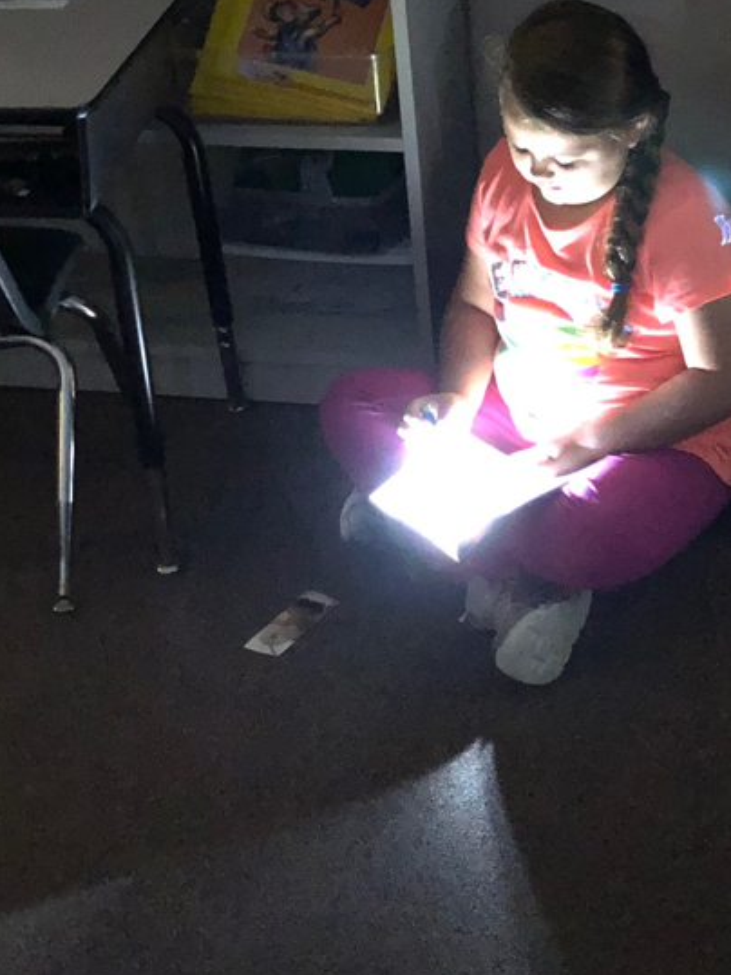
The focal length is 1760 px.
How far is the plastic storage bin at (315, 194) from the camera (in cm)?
290.2
